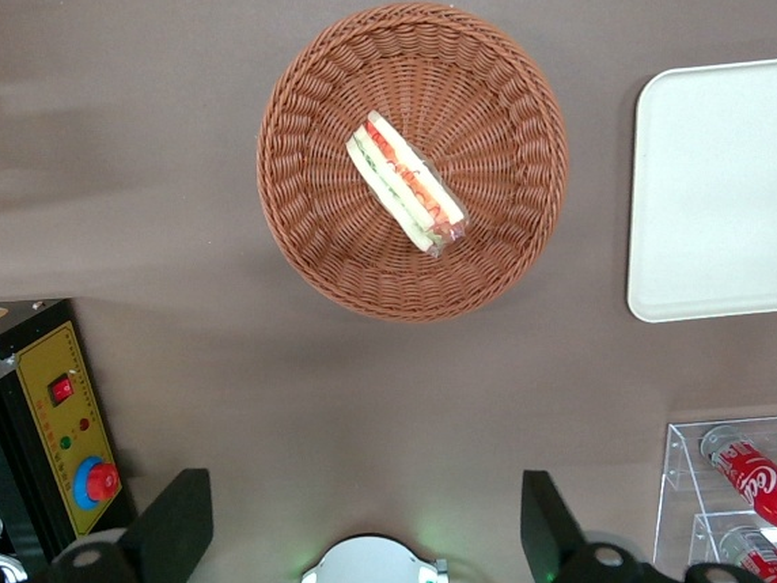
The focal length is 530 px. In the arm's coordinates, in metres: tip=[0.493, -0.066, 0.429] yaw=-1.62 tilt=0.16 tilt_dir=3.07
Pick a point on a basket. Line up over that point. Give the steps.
Basket: pixel (311, 234)
Where the gripper would land: (397, 233)
Offset right in the picture ≈ -0.088 m
Offset up in the picture ≈ 0.003 m
Picture right, in the arm's axes = (cos(yaw), sin(yaw)) = (cos(-1.62), sin(-1.62)) = (-0.049, -0.999)
Picture up, in the arm's axes = (-sin(yaw), cos(yaw)) = (0.999, -0.049)
Move = offset right · picture right + offset up · picture up = -0.088 · (-0.049, -0.999) + 0.003 · (0.999, -0.049) = (0.007, 0.088) m
Target = tip + move = (0.493, -0.066) + (0.007, 0.088) = (0.500, 0.022) m
Distance to move = √(0.007² + 0.088²) = 0.088 m
Lined up before moving (within 0.02 m)? 0.088 ≥ 0.02, so no
